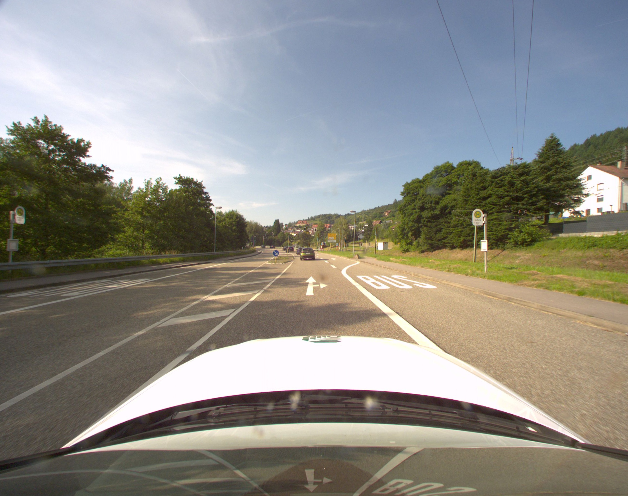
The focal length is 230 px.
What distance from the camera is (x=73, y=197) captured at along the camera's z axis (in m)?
14.7

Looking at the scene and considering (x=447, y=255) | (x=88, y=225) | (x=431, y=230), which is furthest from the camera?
(x=431, y=230)

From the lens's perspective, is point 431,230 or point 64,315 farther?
point 431,230

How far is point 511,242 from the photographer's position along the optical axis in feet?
105

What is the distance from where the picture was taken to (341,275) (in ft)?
42.5

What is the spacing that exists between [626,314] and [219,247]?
1584 inches

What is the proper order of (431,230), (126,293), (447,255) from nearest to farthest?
(126,293)
(447,255)
(431,230)

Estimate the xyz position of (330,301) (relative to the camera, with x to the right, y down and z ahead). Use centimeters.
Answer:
(35, 159, 683)

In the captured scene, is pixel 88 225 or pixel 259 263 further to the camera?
pixel 259 263

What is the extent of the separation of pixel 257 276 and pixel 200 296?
531cm

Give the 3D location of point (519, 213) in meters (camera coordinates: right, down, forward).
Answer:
(29.01, -4.68, 33.87)

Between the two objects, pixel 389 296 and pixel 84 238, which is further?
pixel 84 238

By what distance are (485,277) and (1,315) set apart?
1621cm

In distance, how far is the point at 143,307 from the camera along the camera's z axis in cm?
641

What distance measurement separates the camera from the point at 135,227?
24626mm

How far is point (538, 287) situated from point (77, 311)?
13943 mm

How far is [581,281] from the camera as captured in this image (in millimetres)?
7522

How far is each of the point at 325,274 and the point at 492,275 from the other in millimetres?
7928

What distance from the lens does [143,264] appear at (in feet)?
58.8

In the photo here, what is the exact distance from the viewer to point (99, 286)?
1028cm

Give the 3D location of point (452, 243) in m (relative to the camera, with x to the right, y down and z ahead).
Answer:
(25.01, -0.53, 43.71)

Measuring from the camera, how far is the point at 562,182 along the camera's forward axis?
34654 mm

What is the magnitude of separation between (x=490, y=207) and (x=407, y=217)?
19.5 m
